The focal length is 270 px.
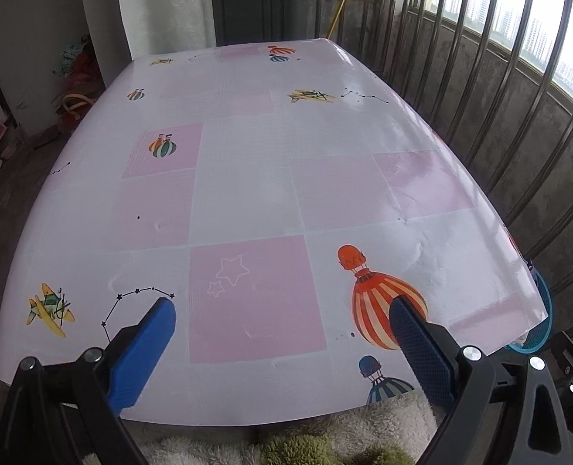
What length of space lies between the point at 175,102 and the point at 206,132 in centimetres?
12.3

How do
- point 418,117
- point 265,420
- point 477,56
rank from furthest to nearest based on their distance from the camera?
point 477,56, point 418,117, point 265,420

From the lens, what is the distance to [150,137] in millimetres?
310

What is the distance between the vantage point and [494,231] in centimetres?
22.5

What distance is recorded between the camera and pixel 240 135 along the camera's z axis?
306mm

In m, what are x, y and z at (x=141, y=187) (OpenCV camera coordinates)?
(-0.155, -0.049, 0.256)

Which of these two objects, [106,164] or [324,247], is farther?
[106,164]

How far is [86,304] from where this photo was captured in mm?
176

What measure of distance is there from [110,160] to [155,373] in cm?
26.9

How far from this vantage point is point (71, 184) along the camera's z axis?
25.8cm

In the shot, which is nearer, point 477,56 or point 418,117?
point 418,117

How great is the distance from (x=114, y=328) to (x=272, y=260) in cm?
14.1

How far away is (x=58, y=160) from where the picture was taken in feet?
0.96

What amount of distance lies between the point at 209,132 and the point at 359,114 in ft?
0.67

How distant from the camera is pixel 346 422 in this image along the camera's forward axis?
0.18 metres

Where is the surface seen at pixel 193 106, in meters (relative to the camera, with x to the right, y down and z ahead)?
(-0.139, -0.189, 0.354)

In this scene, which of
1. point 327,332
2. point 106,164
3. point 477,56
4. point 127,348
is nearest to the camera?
point 127,348

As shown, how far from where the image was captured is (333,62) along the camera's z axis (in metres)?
0.47

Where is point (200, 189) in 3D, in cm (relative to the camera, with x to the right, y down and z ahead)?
(-8.4, -4.2, 25.3)

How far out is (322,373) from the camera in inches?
6.24

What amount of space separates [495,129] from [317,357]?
995mm

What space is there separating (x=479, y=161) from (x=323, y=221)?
0.95 metres

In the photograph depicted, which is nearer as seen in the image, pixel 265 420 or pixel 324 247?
pixel 265 420
